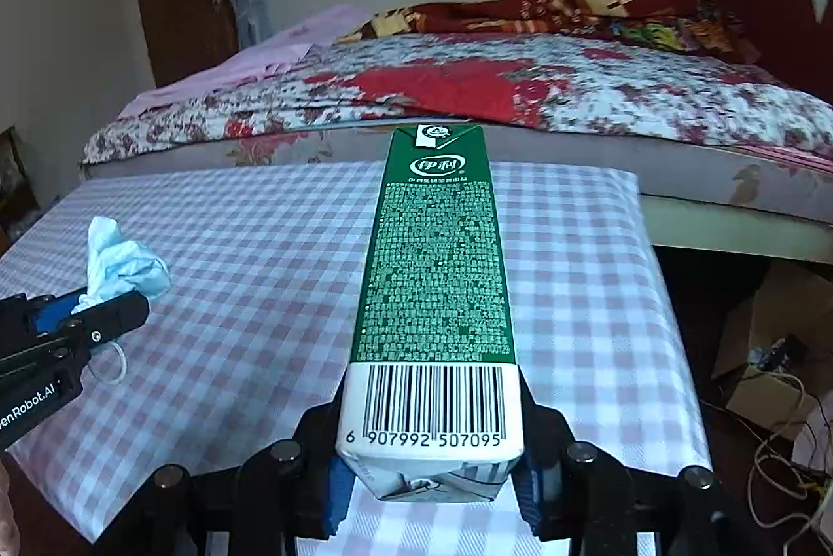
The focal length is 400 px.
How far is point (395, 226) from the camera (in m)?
0.112
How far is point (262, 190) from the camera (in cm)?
51.8
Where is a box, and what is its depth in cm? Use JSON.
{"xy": [431, 382], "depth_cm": 8.0}
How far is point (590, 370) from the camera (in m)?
0.247
